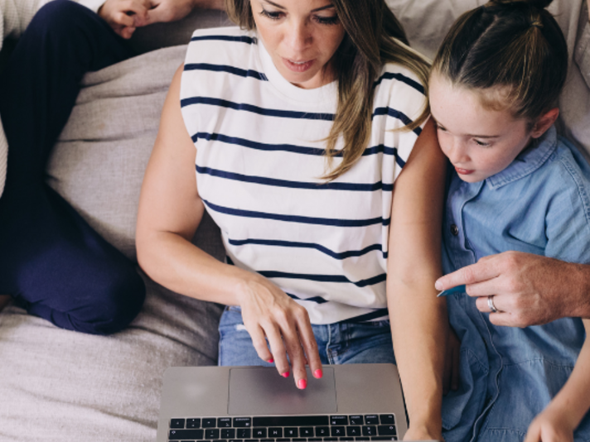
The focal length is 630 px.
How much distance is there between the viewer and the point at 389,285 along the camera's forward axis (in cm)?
124

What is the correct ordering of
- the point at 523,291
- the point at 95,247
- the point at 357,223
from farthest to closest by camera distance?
the point at 95,247 > the point at 357,223 > the point at 523,291

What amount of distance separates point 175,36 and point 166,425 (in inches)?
40.5

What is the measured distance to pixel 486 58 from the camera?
1.08m

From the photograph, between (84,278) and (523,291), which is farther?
(84,278)

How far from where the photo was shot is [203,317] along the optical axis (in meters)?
1.50

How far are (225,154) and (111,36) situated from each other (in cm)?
55

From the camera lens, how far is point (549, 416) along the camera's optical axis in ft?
3.39

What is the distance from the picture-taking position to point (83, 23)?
1.51 metres

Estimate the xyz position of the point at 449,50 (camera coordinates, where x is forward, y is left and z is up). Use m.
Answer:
(1.13, -0.28, 0.30)

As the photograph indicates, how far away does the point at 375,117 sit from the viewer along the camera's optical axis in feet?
3.94

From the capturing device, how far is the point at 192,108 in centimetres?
124

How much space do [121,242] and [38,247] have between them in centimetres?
18

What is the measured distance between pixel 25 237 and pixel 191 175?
447mm

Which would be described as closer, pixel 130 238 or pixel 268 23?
pixel 268 23

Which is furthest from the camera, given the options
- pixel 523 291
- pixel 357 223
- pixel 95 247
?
pixel 95 247

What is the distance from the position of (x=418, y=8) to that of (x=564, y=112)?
428 millimetres

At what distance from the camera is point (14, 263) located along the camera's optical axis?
1433 millimetres

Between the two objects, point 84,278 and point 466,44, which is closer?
point 466,44

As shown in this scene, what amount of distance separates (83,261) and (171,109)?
0.42 metres

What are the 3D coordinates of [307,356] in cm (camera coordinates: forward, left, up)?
(110, -2, -24)

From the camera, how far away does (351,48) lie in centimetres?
120

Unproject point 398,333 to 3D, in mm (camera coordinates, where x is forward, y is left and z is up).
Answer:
(1201, -201, -217)
